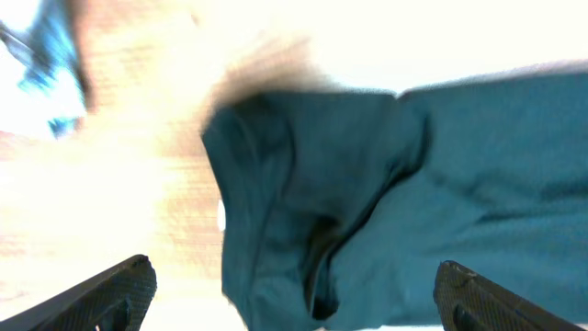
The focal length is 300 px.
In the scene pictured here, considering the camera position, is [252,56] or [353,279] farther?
[353,279]

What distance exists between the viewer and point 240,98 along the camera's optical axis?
0.259 metres

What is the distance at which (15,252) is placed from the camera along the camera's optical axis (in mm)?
349

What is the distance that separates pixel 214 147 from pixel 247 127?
3.8 cm

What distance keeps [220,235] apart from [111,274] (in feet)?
0.767

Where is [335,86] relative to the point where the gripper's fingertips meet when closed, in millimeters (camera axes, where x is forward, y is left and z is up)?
(150, -35, 99)

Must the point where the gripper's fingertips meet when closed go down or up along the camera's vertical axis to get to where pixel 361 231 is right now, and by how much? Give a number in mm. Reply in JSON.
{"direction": "down", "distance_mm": 28}

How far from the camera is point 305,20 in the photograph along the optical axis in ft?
0.766

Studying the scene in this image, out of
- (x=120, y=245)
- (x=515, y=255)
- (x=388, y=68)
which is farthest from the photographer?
(x=120, y=245)

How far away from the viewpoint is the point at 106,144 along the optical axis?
0.950ft

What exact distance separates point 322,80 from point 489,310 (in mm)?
205

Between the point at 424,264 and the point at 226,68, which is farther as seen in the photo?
the point at 424,264

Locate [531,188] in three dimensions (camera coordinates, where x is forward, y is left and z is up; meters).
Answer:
(0.250, -0.201, -0.019)

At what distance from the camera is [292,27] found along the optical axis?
236 mm

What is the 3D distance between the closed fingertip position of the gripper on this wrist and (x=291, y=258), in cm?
21.4

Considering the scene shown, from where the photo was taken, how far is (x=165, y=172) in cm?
29.0

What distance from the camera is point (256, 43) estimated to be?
0.798ft

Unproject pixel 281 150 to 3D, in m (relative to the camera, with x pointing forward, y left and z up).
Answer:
(0.268, 0.012, 0.014)

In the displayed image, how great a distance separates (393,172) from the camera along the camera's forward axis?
0.857ft

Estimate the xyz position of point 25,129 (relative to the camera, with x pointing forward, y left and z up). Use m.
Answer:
(0.248, 0.226, 0.031)

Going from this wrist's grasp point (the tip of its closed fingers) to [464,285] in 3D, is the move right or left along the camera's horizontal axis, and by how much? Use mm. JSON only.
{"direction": "right", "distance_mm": 47}

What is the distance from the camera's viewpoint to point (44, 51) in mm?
225

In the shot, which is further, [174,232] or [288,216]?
[174,232]

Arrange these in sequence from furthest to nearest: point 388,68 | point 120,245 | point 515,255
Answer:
point 120,245 > point 515,255 > point 388,68

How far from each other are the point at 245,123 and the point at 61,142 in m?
0.194

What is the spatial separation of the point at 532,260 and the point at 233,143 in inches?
11.52

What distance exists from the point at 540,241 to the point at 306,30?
0.274m
